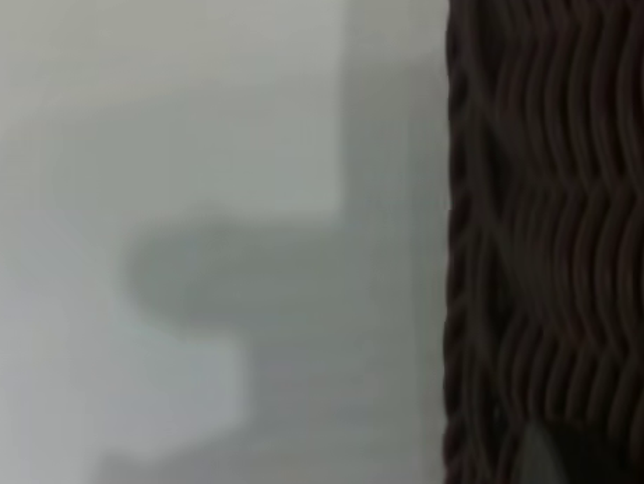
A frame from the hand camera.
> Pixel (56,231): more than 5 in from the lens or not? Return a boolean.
True
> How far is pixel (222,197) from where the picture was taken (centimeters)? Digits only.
27.5
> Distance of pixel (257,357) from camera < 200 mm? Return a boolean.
False
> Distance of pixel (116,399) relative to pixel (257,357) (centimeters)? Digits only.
4.7
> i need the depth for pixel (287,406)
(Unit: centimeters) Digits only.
27.0
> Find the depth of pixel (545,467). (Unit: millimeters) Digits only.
113
